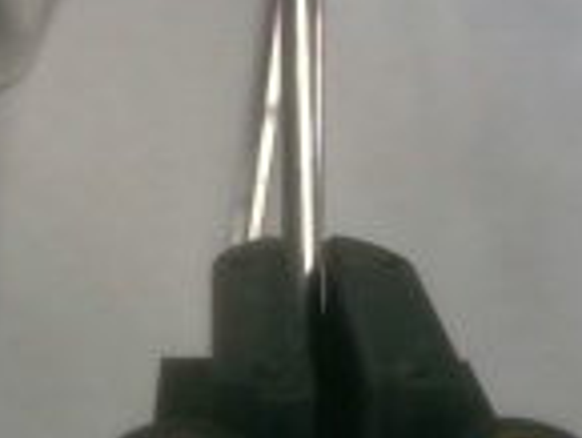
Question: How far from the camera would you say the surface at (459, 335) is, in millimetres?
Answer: 187 mm

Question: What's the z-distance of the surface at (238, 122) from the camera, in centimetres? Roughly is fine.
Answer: 19 cm

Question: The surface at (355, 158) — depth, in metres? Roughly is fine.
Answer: 0.19 m

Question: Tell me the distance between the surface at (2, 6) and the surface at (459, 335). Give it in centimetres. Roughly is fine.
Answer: 12 cm

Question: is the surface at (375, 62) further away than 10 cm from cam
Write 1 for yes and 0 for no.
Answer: 1

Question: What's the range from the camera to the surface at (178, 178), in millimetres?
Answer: 185 mm

